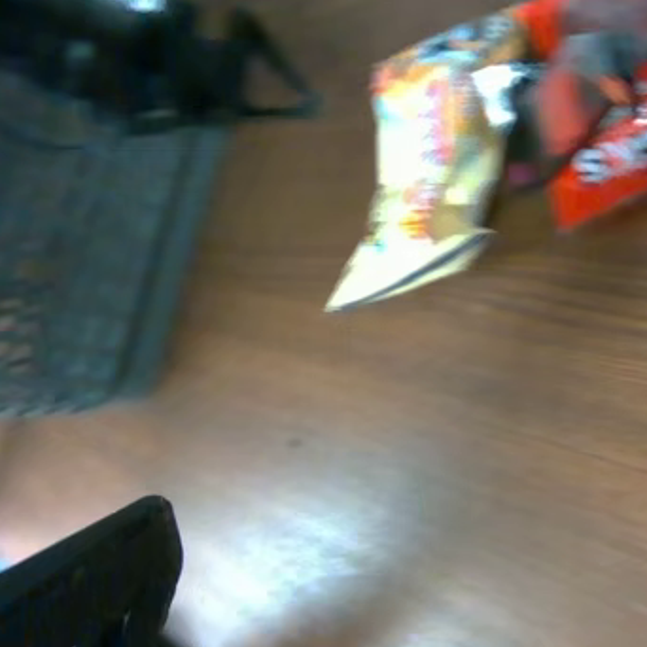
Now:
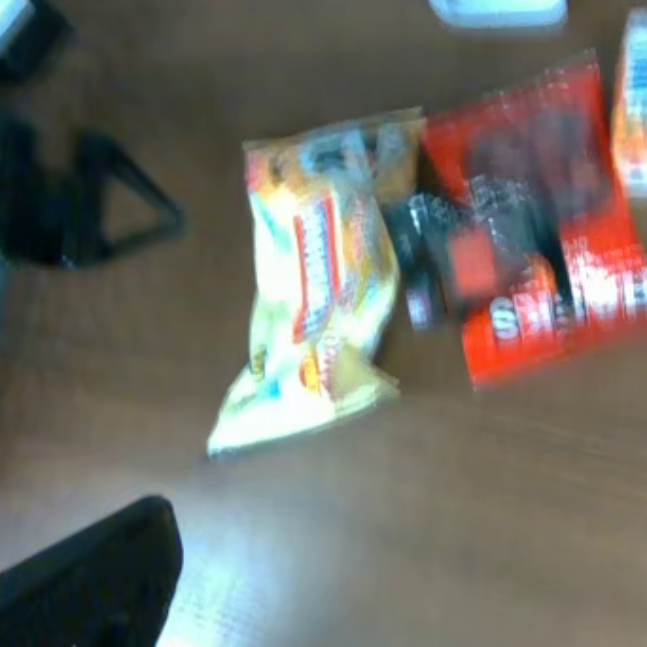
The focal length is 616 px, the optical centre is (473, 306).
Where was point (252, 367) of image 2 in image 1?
[368, 239]
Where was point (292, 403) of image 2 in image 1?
[397, 253]
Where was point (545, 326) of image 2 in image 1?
[634, 163]
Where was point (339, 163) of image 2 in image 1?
[449, 52]
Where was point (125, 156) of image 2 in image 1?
[264, 32]
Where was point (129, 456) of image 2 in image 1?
[278, 340]
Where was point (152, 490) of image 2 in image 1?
[294, 366]
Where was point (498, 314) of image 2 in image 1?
[586, 161]
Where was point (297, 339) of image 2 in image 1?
[408, 204]
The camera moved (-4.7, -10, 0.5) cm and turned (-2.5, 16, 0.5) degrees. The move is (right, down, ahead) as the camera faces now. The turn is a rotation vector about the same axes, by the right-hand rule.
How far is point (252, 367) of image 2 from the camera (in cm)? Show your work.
Match in image 1: (368, 239)
Lens distortion: small
Corrected for the turn = (368, 239) rotated by (2.5, -16, -0.5) degrees = (175, 206)
Disparity in y = 206 - 367 = -161 px
Pixels from centre = 206 - 306 = -100 px
Depth = (focal length * move down - pixels from centre * move ahead) / disparity = (616 * (-10) - (-100) * 0.5) / (-161) = (-6160 - (-50)) / (-161) = -6110 / (-161) = 38.0 cm
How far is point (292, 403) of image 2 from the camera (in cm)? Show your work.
Match in image 1: (397, 253)
Lens distortion: small
Corrected for the turn = (397, 253) rotated by (2.5, -16, -0.5) degrees = (210, 222)
Disparity in y = 222 - 403 = -181 px
Pixels from centre = 222 - 306 = -84 px
Depth = (focal length * move down - pixels from centre * move ahead) / disparity = (616 * (-10) - (-84) * 0.5) / (-181) = (-6160 - (-42)) / (-181) = -6118 / (-181) = 33.8 cm
